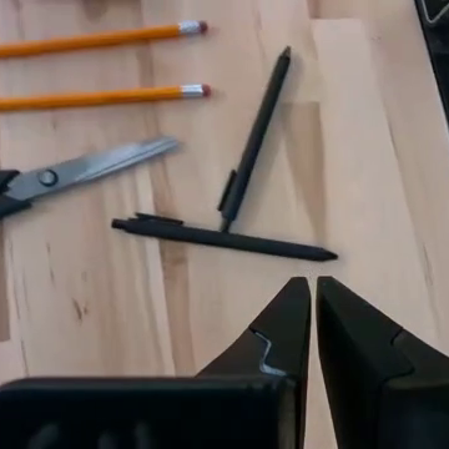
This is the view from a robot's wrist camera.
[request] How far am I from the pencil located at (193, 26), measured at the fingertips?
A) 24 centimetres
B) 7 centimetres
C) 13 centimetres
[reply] A
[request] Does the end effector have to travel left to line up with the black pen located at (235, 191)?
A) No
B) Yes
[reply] B
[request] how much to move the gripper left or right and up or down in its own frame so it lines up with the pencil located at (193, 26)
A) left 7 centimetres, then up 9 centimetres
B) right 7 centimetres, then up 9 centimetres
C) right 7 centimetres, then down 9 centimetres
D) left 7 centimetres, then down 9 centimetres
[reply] A
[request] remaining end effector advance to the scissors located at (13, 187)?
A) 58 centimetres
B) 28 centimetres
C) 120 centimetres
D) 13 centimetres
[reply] D
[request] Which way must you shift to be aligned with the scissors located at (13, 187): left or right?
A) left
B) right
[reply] A
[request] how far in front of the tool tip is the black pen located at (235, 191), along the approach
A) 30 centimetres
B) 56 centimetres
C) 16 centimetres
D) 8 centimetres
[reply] C
